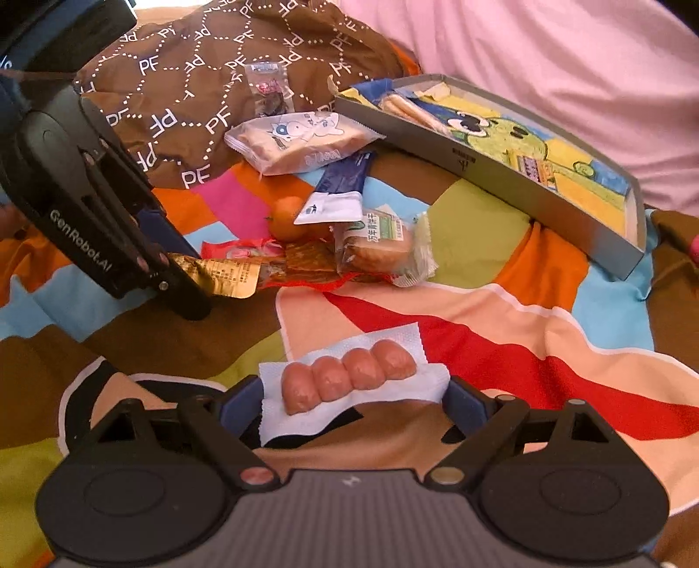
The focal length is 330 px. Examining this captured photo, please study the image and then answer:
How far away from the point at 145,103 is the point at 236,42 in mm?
176

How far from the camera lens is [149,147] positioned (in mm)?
257

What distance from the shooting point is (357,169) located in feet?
0.863

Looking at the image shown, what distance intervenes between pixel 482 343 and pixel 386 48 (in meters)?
0.450

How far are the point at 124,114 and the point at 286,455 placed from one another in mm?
396

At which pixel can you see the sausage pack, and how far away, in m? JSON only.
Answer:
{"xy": [350, 380], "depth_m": 0.131}

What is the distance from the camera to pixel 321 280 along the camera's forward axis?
0.216 meters

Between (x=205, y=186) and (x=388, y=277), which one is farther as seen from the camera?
(x=205, y=186)

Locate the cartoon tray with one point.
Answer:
(546,184)

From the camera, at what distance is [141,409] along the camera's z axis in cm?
7.5

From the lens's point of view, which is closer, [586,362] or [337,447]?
[337,447]

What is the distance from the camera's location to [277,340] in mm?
175

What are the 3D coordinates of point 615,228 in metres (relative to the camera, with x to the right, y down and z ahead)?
(0.281, -0.081, 0.256)

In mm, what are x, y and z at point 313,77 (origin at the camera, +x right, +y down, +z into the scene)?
(-51, -284, 333)

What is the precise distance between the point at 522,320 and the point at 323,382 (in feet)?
0.496

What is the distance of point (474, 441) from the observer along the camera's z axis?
2.65 inches

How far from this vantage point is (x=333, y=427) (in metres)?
0.145

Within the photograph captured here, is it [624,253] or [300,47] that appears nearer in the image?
[624,253]

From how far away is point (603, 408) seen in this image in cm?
13.3
